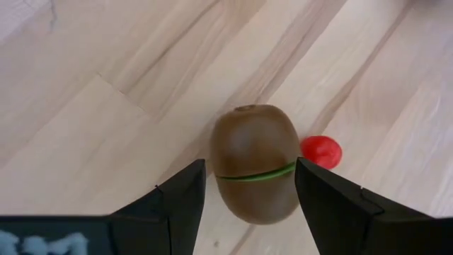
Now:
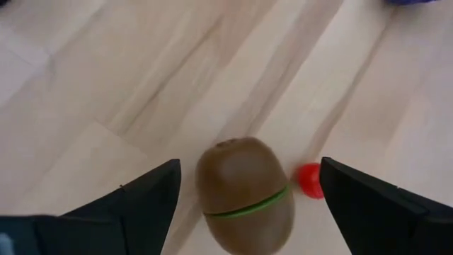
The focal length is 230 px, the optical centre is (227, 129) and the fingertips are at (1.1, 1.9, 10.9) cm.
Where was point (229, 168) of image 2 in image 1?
[246, 133]
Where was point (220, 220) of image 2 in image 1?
[231, 183]
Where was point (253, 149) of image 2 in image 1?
[272, 117]
